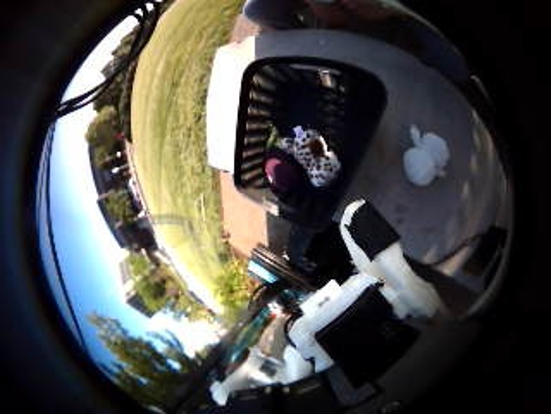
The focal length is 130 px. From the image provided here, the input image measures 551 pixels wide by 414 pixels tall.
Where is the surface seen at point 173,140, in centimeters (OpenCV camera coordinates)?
(-177.9, -111.1, 178.5)

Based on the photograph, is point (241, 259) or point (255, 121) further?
point (241, 259)

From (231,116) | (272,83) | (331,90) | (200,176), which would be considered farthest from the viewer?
(200,176)

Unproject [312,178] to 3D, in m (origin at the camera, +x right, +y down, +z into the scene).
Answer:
(0.096, -0.065, 0.323)

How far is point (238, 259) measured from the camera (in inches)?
85.85

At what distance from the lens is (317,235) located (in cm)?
45.5

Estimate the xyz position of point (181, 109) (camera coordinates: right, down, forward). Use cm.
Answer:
(-132.7, -135.0, 134.7)

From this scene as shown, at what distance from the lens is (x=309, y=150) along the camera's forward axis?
28.4 centimetres

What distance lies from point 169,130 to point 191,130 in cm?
93.8

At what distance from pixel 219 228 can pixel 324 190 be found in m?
1.996

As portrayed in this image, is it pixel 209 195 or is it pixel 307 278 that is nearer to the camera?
pixel 307 278

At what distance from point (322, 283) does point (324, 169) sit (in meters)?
0.337

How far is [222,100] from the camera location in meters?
0.418

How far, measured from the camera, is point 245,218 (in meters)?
1.583

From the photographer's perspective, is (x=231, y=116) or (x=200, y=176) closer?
(x=231, y=116)

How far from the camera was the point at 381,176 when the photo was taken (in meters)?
0.287

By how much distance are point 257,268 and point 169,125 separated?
8.895ft

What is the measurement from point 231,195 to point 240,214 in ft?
0.850

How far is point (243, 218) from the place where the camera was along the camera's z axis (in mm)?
1600

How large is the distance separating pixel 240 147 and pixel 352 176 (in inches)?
11.09

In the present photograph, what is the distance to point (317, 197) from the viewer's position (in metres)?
0.406

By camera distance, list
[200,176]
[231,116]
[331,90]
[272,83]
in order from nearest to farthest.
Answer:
[331,90], [272,83], [231,116], [200,176]

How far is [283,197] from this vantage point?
0.416 meters
